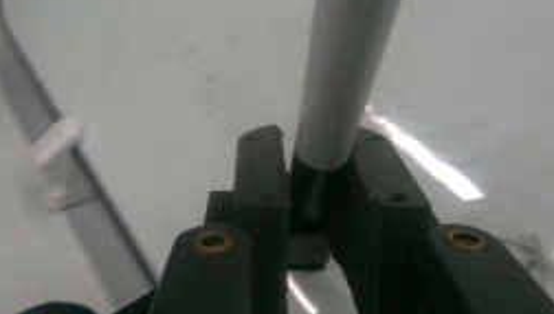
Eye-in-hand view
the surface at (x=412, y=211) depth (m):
0.08
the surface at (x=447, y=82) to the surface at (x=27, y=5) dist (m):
0.19
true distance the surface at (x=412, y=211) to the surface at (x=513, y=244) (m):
0.04
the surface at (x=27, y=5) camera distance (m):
0.21
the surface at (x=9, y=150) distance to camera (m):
0.20
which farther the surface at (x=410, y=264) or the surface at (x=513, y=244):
surface at (x=513, y=244)
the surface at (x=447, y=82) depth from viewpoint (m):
0.12
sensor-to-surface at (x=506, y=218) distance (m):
0.11
